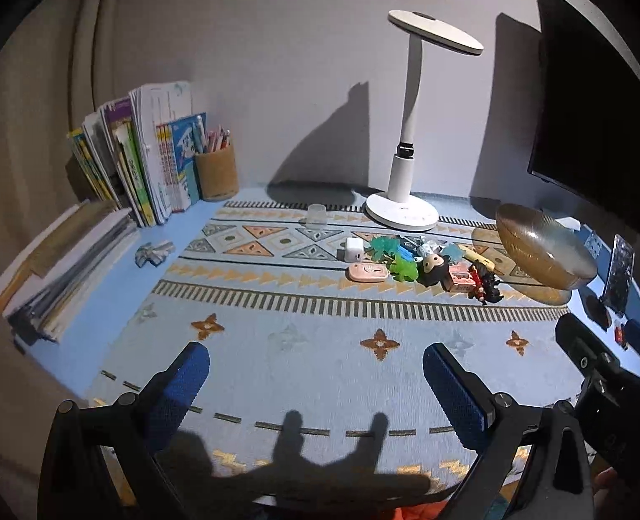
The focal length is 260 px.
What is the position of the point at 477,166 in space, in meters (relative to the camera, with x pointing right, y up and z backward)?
(0.393, 0.237, -0.526)

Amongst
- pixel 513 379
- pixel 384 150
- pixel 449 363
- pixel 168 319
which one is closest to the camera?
pixel 449 363

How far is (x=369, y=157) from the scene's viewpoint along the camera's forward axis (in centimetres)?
56.0

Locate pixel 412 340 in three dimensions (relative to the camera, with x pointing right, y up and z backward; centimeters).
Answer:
(10.7, -9.1, -27.4)

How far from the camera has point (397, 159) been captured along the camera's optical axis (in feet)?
1.587

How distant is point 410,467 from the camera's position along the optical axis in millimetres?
158

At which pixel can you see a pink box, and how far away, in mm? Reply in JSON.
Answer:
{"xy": [461, 281], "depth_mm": 329}

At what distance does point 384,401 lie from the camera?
21.4cm

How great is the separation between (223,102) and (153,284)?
444 mm

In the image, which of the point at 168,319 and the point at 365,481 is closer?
the point at 365,481

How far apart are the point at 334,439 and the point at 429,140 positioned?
1.947 feet

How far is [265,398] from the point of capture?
0.703 feet

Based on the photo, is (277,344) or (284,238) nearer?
(277,344)

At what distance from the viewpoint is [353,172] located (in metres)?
0.588

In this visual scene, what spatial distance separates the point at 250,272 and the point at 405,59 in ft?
1.758

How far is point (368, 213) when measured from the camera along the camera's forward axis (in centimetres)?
51.9

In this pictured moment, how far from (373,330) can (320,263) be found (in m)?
0.138

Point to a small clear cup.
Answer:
(317, 216)

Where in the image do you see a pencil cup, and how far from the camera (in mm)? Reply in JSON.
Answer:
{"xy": [217, 175], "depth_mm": 533}

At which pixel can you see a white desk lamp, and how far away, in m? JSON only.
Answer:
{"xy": [402, 207], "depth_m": 0.516}

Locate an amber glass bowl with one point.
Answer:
(543, 251)

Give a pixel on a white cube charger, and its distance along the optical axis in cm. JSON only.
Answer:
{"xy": [354, 249], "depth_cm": 37.2}

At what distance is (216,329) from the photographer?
277 mm
